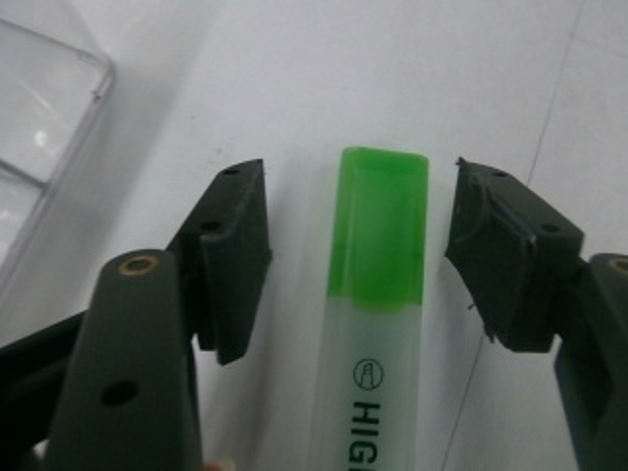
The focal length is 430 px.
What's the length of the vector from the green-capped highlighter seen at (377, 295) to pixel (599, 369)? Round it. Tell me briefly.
distance from the green-capped highlighter seen at (377, 295) to pixel (599, 369) is roughly 5 centimeters

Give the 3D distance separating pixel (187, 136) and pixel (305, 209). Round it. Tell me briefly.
Taking depth into account, pixel (187, 136) and pixel (305, 209) are 4 centimeters apart.

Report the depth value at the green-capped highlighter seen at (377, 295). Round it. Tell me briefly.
The green-capped highlighter seen at (377, 295) lies at roughly 10 centimeters from the camera.

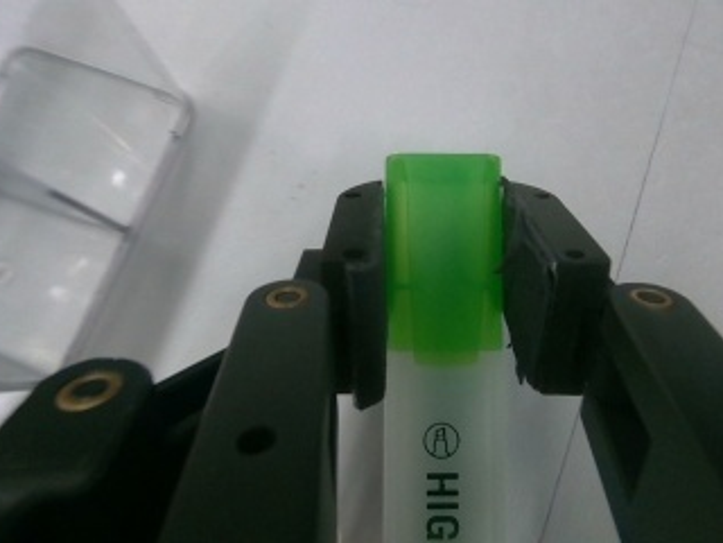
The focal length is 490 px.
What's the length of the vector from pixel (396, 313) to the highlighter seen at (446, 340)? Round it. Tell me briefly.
distance from pixel (396, 313) to the highlighter seen at (446, 340) is roughly 1 centimeter

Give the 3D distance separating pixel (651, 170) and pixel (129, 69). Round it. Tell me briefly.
Taking depth into account, pixel (651, 170) and pixel (129, 69) are 15 centimeters apart.

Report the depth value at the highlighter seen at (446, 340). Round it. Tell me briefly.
The highlighter seen at (446, 340) lies at roughly 8 centimeters from the camera.

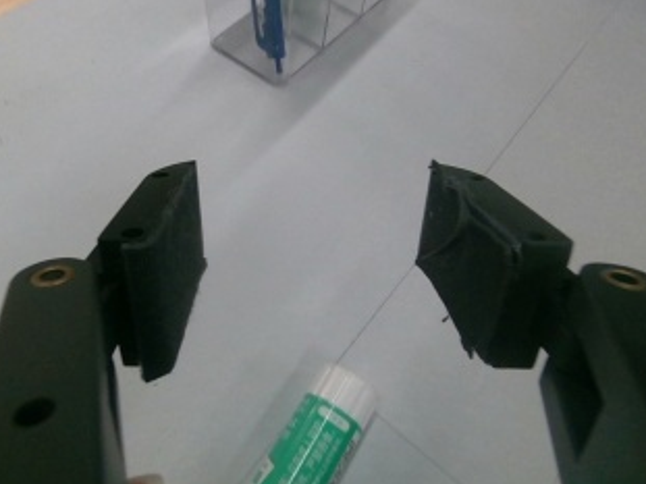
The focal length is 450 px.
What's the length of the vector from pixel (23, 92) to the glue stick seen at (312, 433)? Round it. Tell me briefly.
distance from pixel (23, 92) to the glue stick seen at (312, 433) is roughly 24 centimeters

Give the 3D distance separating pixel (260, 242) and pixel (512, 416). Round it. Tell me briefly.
Taking depth into account, pixel (260, 242) and pixel (512, 416) are 13 centimeters apart.

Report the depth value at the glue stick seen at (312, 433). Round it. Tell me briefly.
The glue stick seen at (312, 433) lies at roughly 16 centimeters from the camera.

